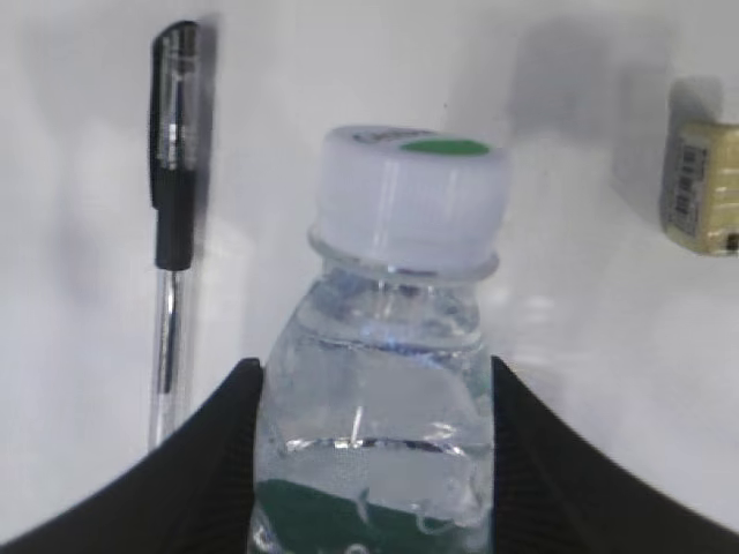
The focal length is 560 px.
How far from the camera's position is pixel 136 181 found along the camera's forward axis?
6.70 inches

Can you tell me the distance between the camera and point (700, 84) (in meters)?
0.15

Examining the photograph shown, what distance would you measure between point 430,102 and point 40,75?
0.11 m

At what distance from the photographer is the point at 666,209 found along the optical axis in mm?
161

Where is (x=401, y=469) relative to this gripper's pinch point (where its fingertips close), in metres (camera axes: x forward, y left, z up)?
(-0.018, -0.006, -0.013)

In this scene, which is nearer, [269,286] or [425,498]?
[425,498]

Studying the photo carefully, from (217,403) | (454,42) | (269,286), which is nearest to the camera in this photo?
(217,403)

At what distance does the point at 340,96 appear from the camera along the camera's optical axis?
159mm

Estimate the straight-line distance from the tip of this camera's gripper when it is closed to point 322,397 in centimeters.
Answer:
1.7

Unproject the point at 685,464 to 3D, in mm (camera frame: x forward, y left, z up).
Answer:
(185, -102, -68)

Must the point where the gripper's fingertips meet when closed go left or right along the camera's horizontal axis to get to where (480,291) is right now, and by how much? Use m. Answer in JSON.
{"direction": "right", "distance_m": 0.034}

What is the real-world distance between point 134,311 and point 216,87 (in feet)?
0.25

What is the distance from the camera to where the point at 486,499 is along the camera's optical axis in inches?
4.02

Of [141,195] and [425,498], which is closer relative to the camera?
[425,498]

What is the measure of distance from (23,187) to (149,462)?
5.10 inches

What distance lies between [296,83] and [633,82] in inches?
3.59

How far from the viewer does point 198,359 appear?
0.19m

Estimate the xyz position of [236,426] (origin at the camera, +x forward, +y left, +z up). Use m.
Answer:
(0.089, 0.021, -0.027)

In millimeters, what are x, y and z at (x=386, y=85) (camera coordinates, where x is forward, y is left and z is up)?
(157, -4, 47)

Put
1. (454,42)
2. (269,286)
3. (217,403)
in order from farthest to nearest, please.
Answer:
(269,286) → (454,42) → (217,403)

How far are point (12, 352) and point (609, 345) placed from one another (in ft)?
0.64

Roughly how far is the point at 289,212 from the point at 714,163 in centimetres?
11.3

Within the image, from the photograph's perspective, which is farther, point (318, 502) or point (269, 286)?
point (269, 286)

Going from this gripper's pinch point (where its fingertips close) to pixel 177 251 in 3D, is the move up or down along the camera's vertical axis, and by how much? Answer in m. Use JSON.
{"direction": "up", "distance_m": 0.027}

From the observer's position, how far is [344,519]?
101 mm

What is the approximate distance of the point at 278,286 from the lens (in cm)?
17.7

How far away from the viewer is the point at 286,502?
10.3cm
